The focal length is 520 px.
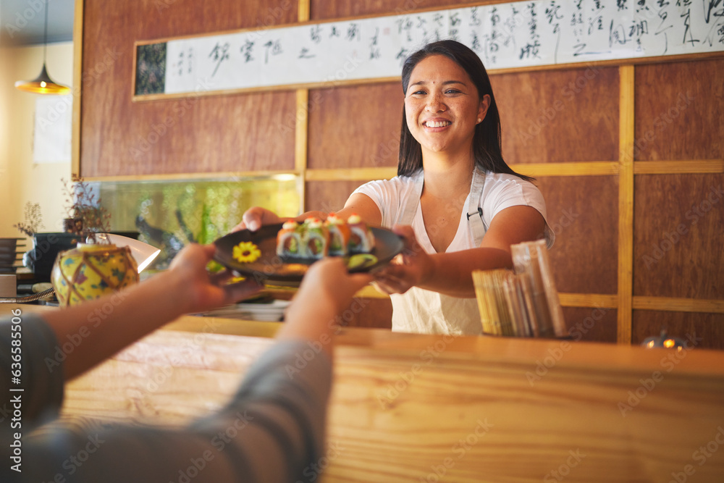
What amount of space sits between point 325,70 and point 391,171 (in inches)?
29.3

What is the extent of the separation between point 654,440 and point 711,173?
2284 mm

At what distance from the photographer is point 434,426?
0.81m

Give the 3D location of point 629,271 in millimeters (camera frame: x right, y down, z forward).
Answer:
(1345, 149, 2623)

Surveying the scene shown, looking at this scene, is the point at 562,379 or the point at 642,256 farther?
the point at 642,256

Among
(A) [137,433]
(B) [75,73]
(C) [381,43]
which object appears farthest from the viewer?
(B) [75,73]

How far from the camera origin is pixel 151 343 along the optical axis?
3.11 ft

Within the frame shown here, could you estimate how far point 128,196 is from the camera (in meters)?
3.70

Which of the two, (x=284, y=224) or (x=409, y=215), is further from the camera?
(x=409, y=215)

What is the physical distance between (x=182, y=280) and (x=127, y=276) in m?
0.28

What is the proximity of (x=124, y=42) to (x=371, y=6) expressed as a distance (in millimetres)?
1831

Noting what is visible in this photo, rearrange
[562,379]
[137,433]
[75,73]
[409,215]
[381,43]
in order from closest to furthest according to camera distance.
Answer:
[137,433] < [562,379] < [409,215] < [381,43] < [75,73]

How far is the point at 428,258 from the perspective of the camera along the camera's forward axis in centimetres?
107

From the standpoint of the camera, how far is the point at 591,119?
2686 millimetres

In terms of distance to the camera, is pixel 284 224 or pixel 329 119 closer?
pixel 284 224

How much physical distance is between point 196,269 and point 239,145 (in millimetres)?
2623

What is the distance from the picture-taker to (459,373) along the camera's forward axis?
0.79m

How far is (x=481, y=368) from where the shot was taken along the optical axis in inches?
30.5

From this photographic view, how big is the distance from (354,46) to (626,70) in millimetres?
1475

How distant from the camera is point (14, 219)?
5.98m

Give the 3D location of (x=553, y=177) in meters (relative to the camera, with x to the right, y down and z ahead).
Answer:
(1.01, -0.34, 2.75)

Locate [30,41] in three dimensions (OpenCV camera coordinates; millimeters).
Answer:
(-3696, -2230, 5824)

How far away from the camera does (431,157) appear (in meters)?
1.66
